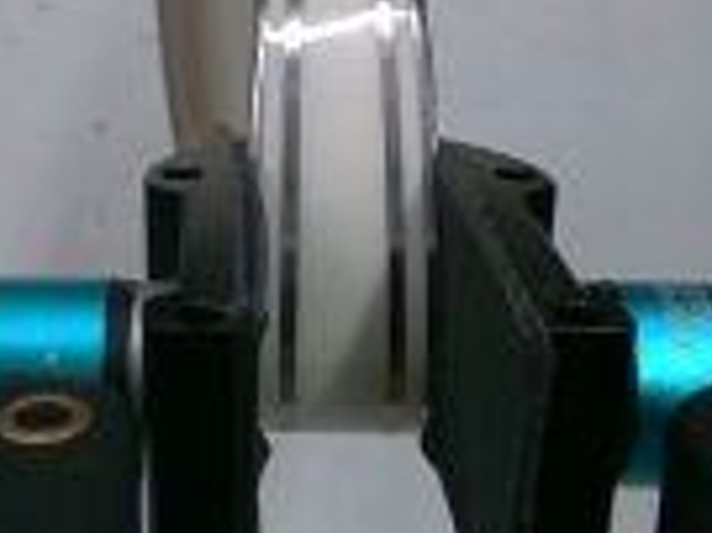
If you stretched a string from the point at (218,266) straight to the point at (150,445), how long would it be?
1.3 centimetres

If you stretched a string from the point at (429,277) straight to the point at (530,92), how long would it be?
24.4 centimetres

If you stretched a string from the point at (39,335) straight to the point at (287,18), how long would it be?
3.5 centimetres

Let me know the depth of the point at (429,277).
9.0 centimetres

For this image, is the point at (39,335) less than 11 centimetres away from the camera?
yes

